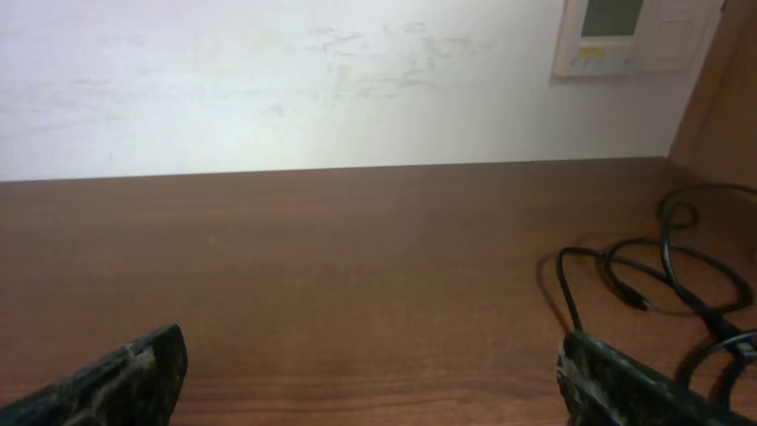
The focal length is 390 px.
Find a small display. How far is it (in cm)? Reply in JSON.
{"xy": [610, 18], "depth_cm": 54.5}
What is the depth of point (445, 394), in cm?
27.3
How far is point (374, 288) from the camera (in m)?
0.37
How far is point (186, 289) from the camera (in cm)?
37.4
